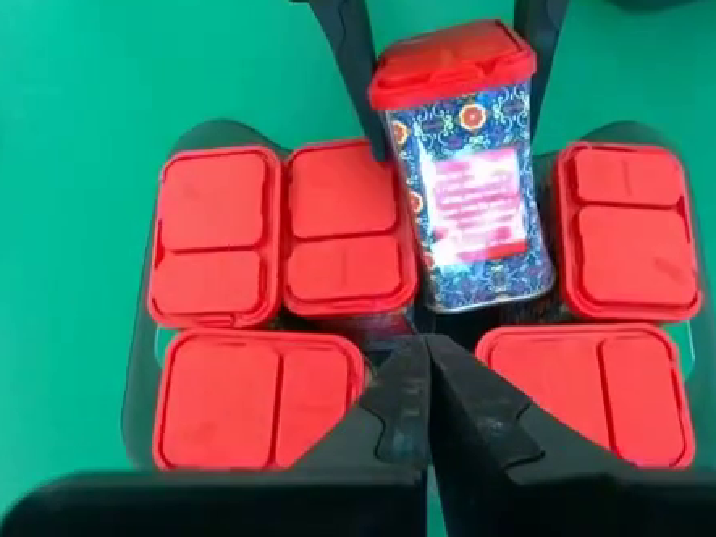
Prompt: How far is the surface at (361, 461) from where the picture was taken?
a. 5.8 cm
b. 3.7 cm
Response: a. 5.8 cm

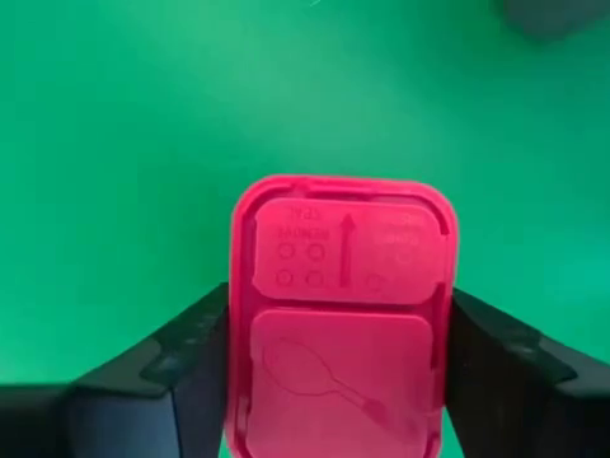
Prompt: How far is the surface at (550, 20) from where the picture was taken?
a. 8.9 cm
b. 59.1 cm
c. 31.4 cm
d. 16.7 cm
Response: d. 16.7 cm

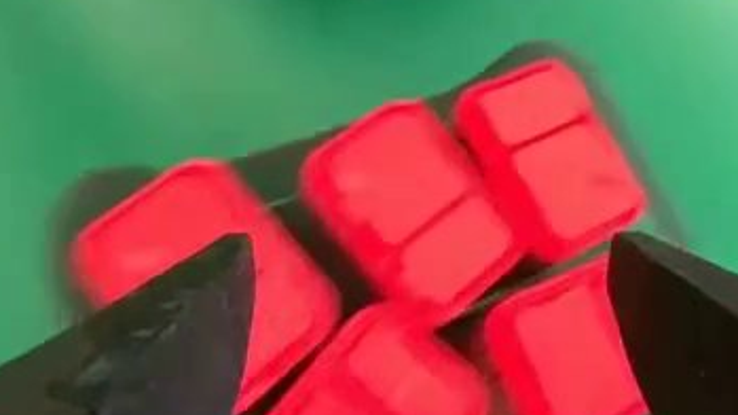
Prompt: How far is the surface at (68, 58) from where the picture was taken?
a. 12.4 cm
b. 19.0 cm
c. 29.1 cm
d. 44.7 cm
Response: c. 29.1 cm

